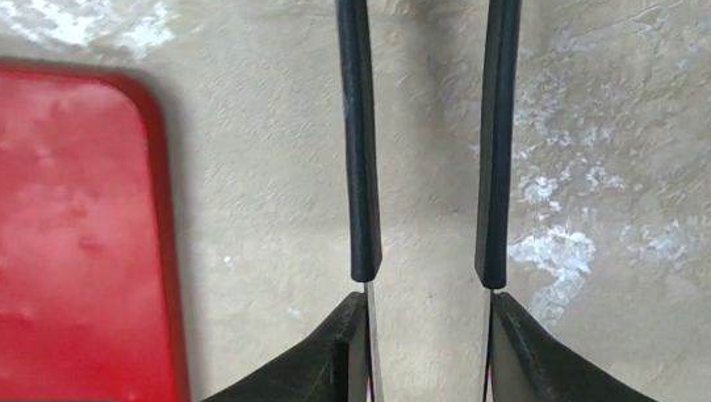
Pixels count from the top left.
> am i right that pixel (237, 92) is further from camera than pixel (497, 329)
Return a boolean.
True
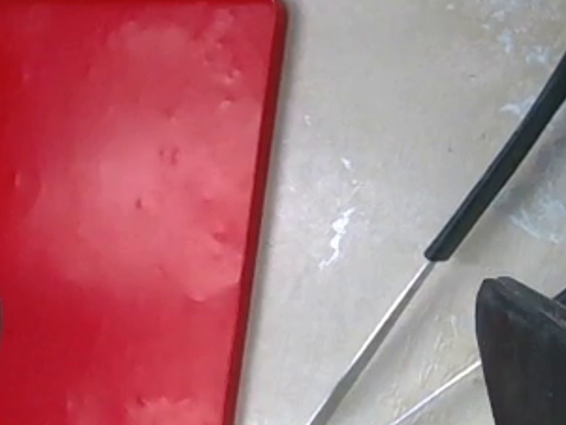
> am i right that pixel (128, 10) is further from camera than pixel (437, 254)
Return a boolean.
True
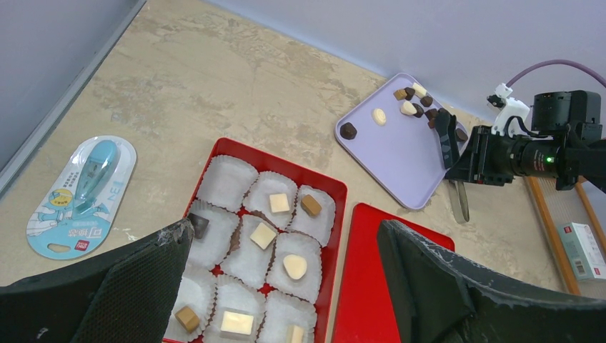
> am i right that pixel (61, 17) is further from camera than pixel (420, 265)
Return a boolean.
True
